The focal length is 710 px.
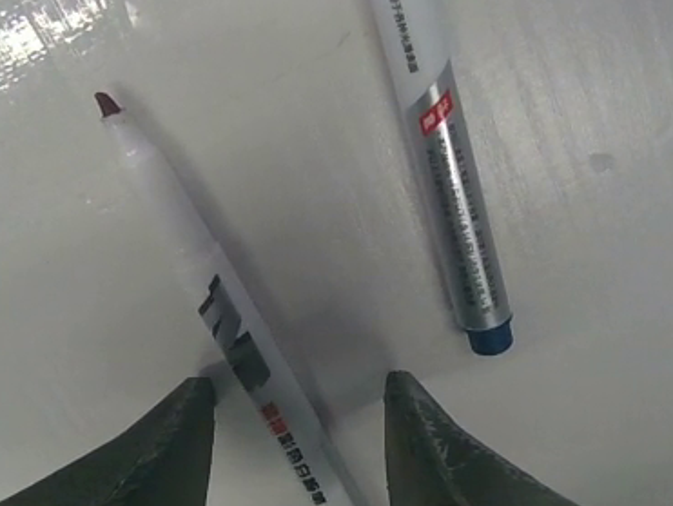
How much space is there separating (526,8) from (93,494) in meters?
0.101

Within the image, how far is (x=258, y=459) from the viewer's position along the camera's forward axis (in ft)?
0.517

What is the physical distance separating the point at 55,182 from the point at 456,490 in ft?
0.292

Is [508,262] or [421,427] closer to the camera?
[421,427]

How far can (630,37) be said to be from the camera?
12.5 cm

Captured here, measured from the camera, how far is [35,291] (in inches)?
5.36

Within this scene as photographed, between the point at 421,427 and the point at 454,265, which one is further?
the point at 454,265

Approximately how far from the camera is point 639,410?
16.1 centimetres

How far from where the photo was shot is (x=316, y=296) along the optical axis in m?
0.141

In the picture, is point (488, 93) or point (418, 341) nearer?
point (488, 93)

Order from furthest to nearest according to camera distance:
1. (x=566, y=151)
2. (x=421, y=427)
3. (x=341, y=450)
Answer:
(x=341, y=450)
(x=566, y=151)
(x=421, y=427)

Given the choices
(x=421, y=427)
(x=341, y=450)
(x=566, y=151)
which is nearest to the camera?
(x=421, y=427)

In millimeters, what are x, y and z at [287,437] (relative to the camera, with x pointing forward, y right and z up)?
(150, -10, -40)

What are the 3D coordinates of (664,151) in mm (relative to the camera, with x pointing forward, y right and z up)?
(134, 63, 19)

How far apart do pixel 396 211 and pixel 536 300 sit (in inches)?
1.44

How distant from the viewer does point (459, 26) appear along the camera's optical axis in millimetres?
122

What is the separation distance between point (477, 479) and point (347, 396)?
0.068 meters

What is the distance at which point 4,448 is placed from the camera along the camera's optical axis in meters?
0.151

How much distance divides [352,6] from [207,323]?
64 millimetres

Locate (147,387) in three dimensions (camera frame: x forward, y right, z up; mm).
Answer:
(147, -40, -28)

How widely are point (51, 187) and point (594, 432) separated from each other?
0.421ft

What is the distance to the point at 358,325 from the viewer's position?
145 millimetres

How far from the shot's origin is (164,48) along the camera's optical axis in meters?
0.119
